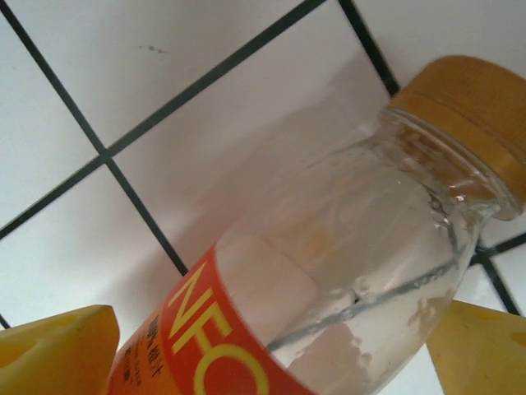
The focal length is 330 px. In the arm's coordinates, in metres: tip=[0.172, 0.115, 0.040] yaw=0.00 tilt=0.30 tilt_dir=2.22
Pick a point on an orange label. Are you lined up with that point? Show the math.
Orange label: pixel (194, 347)
Spot straight below the gripper: (269, 320)
Gap right in the image ~ -0.014 m
Gap up in the image ~ 0.005 m, ignoring height (the point only appears below the landing spot because of the viewpoint)
Image right, in the arm's axes = (cos(yaw), sin(yaw)) = (cos(0.00), sin(0.00)) = (1.000, 0.000)
Image up, in the arm's axes = (-sin(yaw), cos(yaw)) = (0.000, 1.000)
Move = gap right * image right + gap up * image up = -0.014 * (1.000, 0.000) + 0.005 * (0.000, 1.000) = (-0.014, 0.005) m
Target = tip + move = (0.172, 0.115) + (-0.014, 0.005) = (0.158, 0.120) m
Length of the move = sqrt((-0.014)**2 + 0.005**2) = 0.015 m
Lined up (within 0.02 m)? 0.015 < 0.02, so yes
